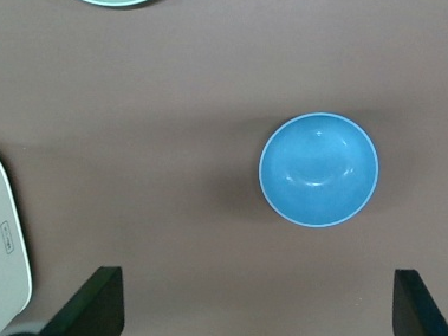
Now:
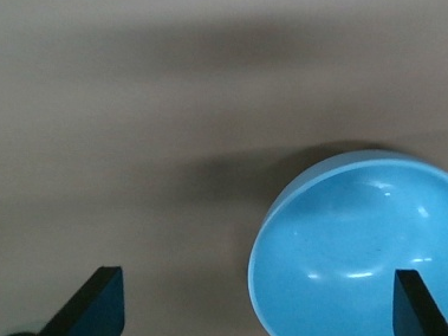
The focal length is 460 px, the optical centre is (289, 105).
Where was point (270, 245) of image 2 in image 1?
[270, 163]
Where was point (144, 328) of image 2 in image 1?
[203, 217]
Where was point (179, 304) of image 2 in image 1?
[222, 203]
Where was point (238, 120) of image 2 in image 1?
[256, 101]
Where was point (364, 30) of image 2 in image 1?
[316, 58]
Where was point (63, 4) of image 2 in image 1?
[178, 45]
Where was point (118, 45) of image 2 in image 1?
[201, 64]
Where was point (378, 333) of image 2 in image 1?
[326, 212]
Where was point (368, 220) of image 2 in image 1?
[321, 155]
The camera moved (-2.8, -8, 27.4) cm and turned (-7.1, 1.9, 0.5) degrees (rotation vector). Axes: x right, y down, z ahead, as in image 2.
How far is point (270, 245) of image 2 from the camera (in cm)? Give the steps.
In image 1: (270, 163)
Lens distortion: small
Corrected for the turn = (270, 163) rotated by (7.1, -1.9, -0.5) degrees = (255, 106)
Parallax in y = 106 − 245 = -139 px
Pixels from centre = 106 − 105 = 1 px
Depth = (focal length × move down − pixels from centre × move ahead) ÷ parallax = (460 × (-8) − 1 × 27.4) ÷ (-139) = (-3680 − 27.4) ÷ (-139) = -3707.4 ÷ (-139) = 26.7 cm
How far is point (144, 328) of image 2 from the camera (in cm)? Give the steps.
In image 1: (203, 217)
Lens distortion: small
Corrected for the turn = (203, 217) rotated by (7.1, -1.9, -0.5) degrees = (190, 159)
Parallax in y = 159 − 328 = -169 px
Pixels from centre = 159 − 105 = 54 px
Depth = (focal length × move down − pixels from centre × move ahead) ÷ parallax = (460 × (-8) − 54 × 27.4) ÷ (-169) = (-3680 − 1479.6) ÷ (-169) = -5159.6 ÷ (-169) = 30.5 cm
